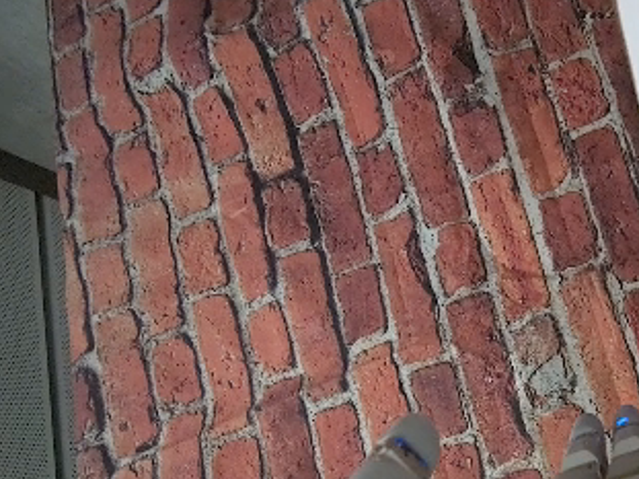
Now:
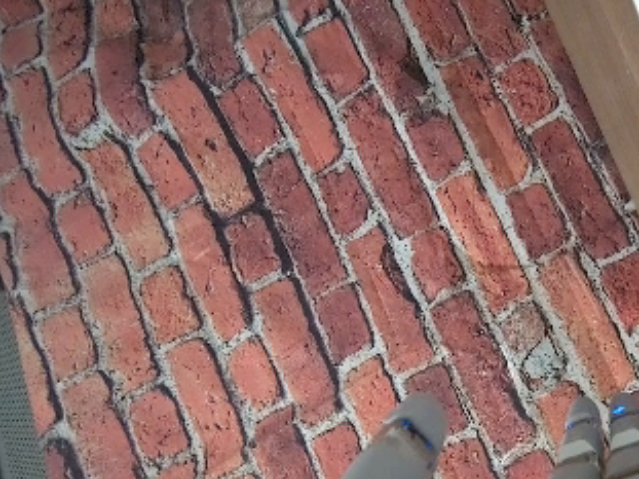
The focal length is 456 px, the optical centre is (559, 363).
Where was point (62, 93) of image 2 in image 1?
[134, 36]
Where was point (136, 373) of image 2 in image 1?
[163, 318]
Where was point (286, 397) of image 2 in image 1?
[296, 368]
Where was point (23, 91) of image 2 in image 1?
[101, 29]
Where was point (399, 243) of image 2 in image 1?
[426, 232]
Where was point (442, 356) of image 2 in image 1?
[450, 355]
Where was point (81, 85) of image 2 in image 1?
[151, 30]
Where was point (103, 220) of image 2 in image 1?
[154, 165]
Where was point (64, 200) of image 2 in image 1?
[123, 140]
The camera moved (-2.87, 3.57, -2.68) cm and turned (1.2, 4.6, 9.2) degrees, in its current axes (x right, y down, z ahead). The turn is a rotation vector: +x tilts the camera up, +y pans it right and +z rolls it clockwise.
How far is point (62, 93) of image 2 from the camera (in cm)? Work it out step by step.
In image 1: (134, 36)
Lens distortion: small, but non-square pixels can throw off triangulation
Depth by eye ≈ 64.0 cm
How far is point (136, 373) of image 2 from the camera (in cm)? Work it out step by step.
In image 1: (163, 318)
Lens distortion: small
Corrected for the turn = (163, 318) rotated by (-1.2, -4.6, -9.2) degrees = (93, 396)
Shift in x = 93 - 136 = -43 px
Pixels from centre = 93 - 559 = -466 px
Depth = (focal length · move right - pixels from centre · move ahead) / shift = (456 · (-2.87) - (-466) · (-2.68)) / (-43) = (-1308.72 - 1248.88) / (-43) = -2557.6 / (-43) = 59.5 cm
